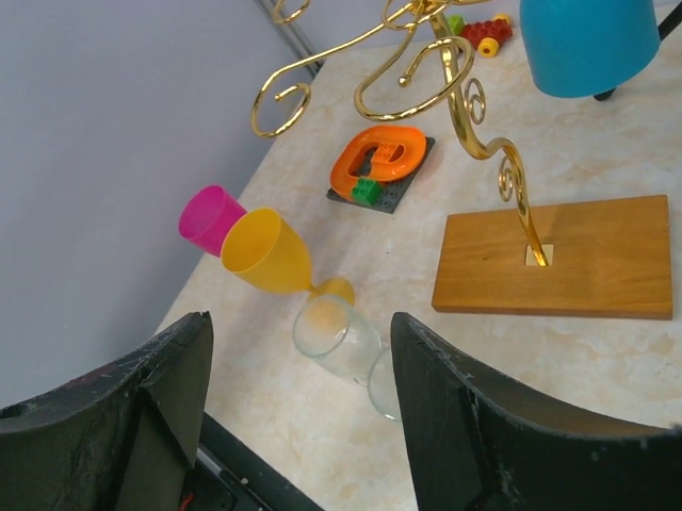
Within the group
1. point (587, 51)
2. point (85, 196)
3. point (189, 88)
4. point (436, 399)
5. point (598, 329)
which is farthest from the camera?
point (189, 88)

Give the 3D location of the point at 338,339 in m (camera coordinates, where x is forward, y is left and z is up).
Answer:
(0.437, 0.003, -0.079)

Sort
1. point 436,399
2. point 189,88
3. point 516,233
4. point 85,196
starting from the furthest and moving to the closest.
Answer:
1. point 189,88
2. point 85,196
3. point 516,233
4. point 436,399

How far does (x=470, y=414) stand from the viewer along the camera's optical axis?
0.08m

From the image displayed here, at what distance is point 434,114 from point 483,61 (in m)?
0.11

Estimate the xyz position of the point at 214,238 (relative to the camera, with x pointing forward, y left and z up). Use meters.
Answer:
(0.564, 0.157, 0.020)

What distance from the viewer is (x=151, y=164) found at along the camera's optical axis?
2.565 ft

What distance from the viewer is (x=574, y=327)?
1.460 feet

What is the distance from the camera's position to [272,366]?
610mm

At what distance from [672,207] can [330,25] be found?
66.8 cm

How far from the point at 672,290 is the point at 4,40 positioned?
834 mm

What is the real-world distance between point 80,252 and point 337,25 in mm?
619

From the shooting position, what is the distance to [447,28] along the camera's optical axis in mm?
284

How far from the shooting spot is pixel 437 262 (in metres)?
0.56

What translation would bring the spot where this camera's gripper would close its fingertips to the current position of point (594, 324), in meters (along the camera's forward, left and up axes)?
(0.290, -0.247, -0.042)

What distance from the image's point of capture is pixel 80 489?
61 mm

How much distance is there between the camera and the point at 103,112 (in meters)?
0.71

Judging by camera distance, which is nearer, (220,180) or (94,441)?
(94,441)

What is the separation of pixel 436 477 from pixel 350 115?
30.18 inches

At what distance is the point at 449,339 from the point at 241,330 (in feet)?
1.03

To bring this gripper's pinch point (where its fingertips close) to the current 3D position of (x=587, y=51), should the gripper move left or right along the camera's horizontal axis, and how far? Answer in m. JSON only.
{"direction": "right", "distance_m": 0.180}

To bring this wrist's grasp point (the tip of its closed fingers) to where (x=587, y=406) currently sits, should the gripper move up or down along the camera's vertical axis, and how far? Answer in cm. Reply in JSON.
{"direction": "down", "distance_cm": 10.8}

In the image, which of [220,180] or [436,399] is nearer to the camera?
[436,399]

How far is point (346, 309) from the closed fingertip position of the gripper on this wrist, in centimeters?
30.9

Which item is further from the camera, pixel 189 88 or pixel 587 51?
pixel 189 88

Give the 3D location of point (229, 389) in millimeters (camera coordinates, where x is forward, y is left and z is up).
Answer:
(629, 155, -185)

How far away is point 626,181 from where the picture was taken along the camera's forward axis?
19.42 inches
